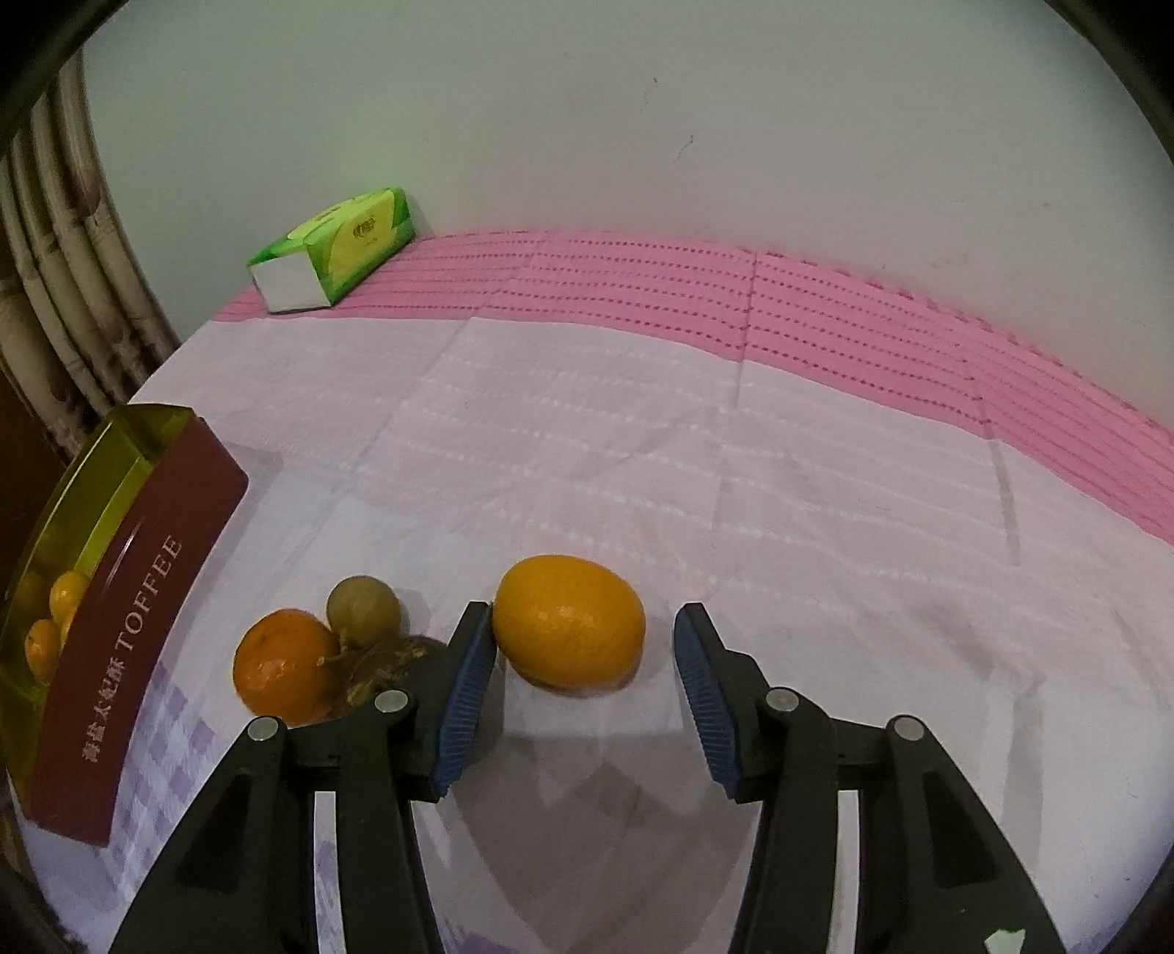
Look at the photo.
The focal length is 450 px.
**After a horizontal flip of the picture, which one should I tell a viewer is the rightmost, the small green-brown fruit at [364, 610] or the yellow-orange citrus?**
The small green-brown fruit.

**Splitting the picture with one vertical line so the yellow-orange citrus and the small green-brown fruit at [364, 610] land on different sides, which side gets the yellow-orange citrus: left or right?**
Right.

